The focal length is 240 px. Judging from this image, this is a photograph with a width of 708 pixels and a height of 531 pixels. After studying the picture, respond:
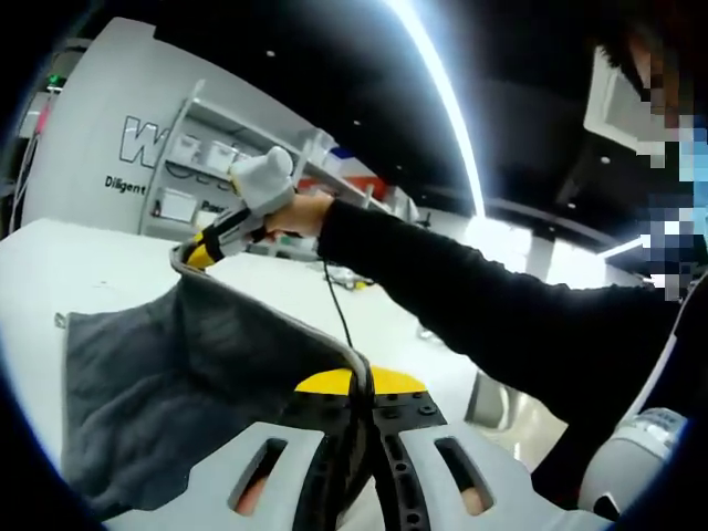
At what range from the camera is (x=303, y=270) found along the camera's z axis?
4.099 ft

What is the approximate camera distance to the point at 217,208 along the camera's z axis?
2.385 metres

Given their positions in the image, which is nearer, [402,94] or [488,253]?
[402,94]

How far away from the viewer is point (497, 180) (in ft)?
11.898

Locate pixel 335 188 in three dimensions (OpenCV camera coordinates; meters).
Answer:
(-0.370, -1.240, 3.694)

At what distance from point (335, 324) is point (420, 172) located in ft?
14.404

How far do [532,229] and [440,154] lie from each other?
10.517 ft

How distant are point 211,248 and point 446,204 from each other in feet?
19.453

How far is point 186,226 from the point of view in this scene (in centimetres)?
175.0

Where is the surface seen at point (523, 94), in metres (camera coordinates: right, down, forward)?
(1.707, -1.755, 1.473)

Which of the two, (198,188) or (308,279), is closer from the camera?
(308,279)

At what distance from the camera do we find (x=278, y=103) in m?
2.513

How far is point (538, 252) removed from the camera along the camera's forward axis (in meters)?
4.353

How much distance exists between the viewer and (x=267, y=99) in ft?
7.732

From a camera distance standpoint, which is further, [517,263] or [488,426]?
[517,263]

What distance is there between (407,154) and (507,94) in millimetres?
2242

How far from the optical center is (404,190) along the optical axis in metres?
5.477
